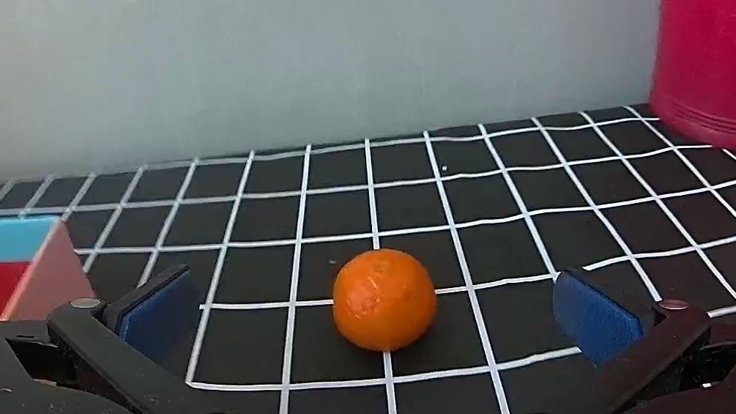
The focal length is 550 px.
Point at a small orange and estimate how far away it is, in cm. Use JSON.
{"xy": [384, 309], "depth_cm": 18.9}
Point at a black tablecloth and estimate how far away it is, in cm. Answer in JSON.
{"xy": [525, 190], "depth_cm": 29.2}
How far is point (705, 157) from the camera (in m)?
0.302
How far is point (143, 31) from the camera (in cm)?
35.6
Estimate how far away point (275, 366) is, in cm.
19.6
